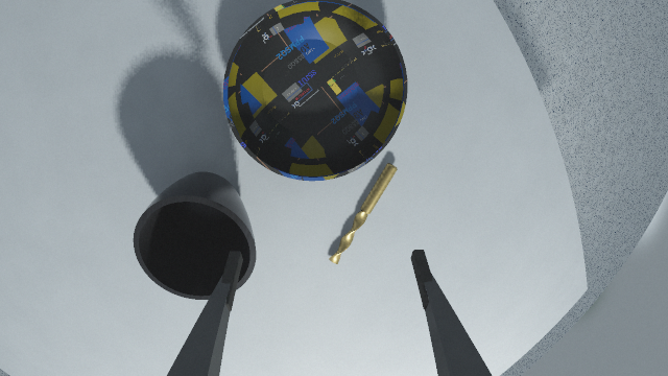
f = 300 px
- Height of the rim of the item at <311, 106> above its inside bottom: 3 cm
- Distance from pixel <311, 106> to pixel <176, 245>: 15 cm
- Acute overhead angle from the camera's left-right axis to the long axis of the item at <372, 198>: 60°
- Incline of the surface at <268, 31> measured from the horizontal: 53°
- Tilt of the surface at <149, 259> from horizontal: 85°
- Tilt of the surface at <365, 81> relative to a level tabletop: 40°
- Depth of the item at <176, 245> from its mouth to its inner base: 6 cm
